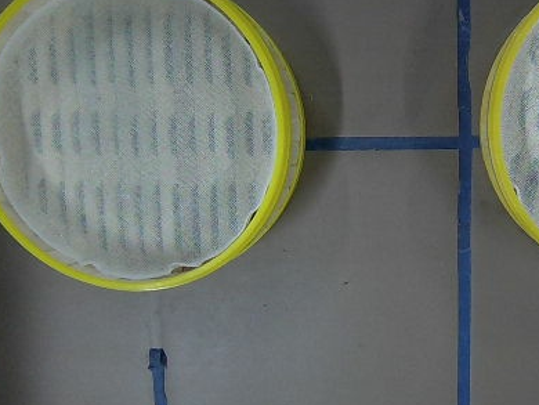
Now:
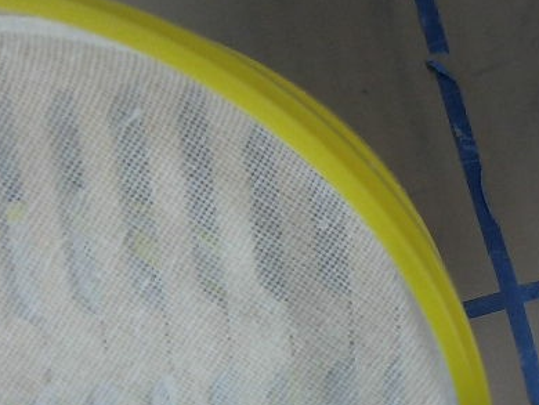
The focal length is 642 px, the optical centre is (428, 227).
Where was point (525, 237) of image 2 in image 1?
[487, 102]
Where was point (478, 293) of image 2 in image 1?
[444, 133]
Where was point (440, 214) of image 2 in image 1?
[433, 70]
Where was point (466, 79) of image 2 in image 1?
out of view
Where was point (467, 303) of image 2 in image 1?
[435, 137]
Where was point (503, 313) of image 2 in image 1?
[457, 151]
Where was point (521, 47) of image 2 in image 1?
out of view
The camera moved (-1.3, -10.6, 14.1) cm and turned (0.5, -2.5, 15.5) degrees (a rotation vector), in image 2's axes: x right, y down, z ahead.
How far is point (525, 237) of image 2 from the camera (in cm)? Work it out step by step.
Match in image 1: (487, 102)
Lens distortion: small
Without the rotation = (487, 102) rotated by (-0.5, 2.5, -15.5) degrees = (480, 92)
Disparity in y = 92 - 237 = -145 px
Pixels from centre = 92 - 227 = -135 px
Depth = (focal length · move down - pixels from centre · move ahead) / disparity = (642 · (-10.6) - (-135) · 14.1) / (-145) = (-6805.2 - (-1903.5)) / (-145) = -4901.7 / (-145) = 33.8 cm
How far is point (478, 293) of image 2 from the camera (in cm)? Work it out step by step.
Match in image 1: (444, 133)
Lens distortion: small
Without the rotation = (444, 133) rotated by (-0.5, 2.5, -15.5) degrees = (447, 134)
Disparity in y = 134 - 293 = -159 px
Pixels from centre = 134 - 227 = -93 px
Depth = (focal length · move down - pixels from centre · move ahead) / disparity = (642 · (-10.6) - (-93) · 14.1) / (-159) = (-6805.2 - (-1311.3)) / (-159) = -5493.9 / (-159) = 34.6 cm
